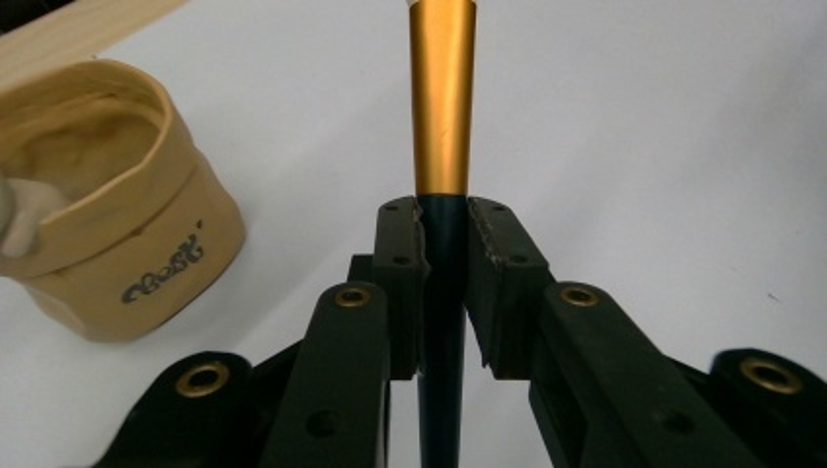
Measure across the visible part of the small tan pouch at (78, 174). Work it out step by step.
Actual size: about 9.7 cm
Edge pixels: (23, 84), (166, 318)
Size in pixels = sqrt((166 - 23)^2 + (318 - 84)^2) = 274 px
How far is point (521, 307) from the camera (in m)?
0.076
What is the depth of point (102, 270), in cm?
13.9
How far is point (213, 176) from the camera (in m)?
0.173
